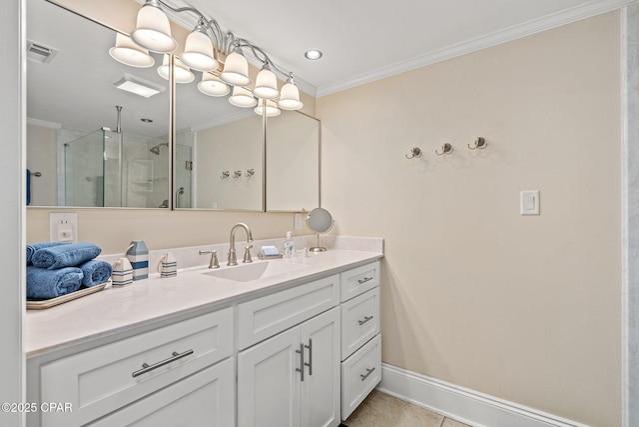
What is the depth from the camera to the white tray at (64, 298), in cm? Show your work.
Opposite edges: (25, 306), (106, 287)
Physical size across the view ≈ 25.0 cm
Size in pixels = √((106 − 25)² + (306 − 287)²) = 83 px
Focal length ≈ 300 px
Depth = focal length × physical size ÷ size in pixels = 300 × 25.0 ÷ 83 = 90.4 cm
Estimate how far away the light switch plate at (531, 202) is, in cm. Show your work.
Opposite edges: (529, 190), (529, 215)
Physical size across the view ≈ 12.9 cm
Size in pixels = 215 − 190 = 25 px
Depth = focal length × physical size ÷ size in pixels = 300 × 12.9 ÷ 25 = 154.8 cm
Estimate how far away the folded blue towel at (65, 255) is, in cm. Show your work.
Opposite edges: (30, 261), (101, 251)
Physical size across the view ≈ 22.7 cm
Size in pixels = √((101 − 30)² + (261 − 251)²) = 72 px
Depth = focal length × physical size ÷ size in pixels = 300 × 22.7 ÷ 72 = 94.6 cm
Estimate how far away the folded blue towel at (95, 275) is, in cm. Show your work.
Opposite edges: (79, 267), (112, 267)
Physical size across the view ≈ 11.3 cm
Size in pixels = 112 − 79 = 33 px
Depth = focal length × physical size ÷ size in pixels = 300 × 11.3 ÷ 33 = 102.7 cm
